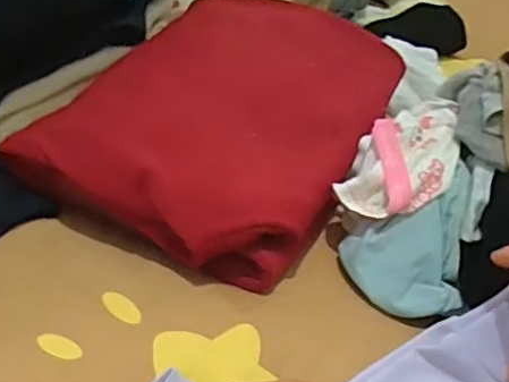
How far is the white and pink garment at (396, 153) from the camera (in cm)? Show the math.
Edges: (334, 184), (450, 184)
Real size ≈ 10.3 cm
Size in pixels = 450 − 334 = 116 px
Focal length ≈ 640 px
Distance from the camera = focal length × real size ÷ size in pixels = 640 × 10.3 ÷ 116 = 56.8 cm
